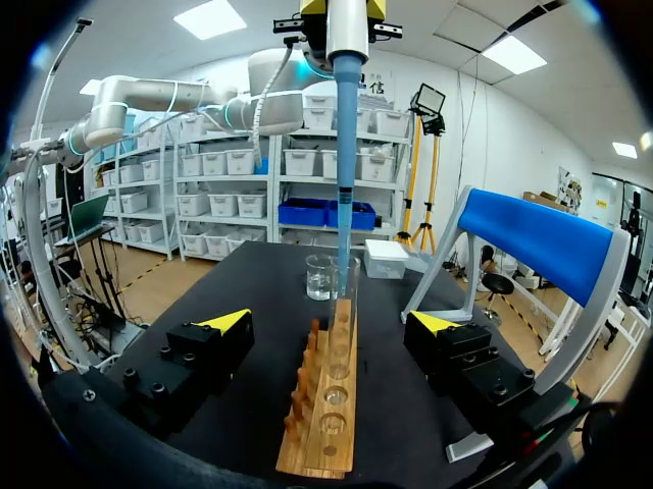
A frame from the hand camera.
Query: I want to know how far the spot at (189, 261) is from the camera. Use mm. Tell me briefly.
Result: The z-distance from the camera to the spot at (189, 261) is 2102 mm.
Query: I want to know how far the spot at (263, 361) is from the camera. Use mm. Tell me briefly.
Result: The z-distance from the camera to the spot at (263, 361) is 274 mm.
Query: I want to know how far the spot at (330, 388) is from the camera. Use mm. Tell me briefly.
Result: The z-distance from the camera to the spot at (330, 388) is 161 mm.
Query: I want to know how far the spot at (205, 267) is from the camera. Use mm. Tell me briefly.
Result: The z-distance from the camera to the spot at (205, 267) is 2016 mm.
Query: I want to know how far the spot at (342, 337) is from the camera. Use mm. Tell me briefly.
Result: The z-distance from the camera to the spot at (342, 337) is 155 mm.
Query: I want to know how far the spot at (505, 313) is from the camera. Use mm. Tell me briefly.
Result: The z-distance from the camera to the spot at (505, 313) is 1480 mm.
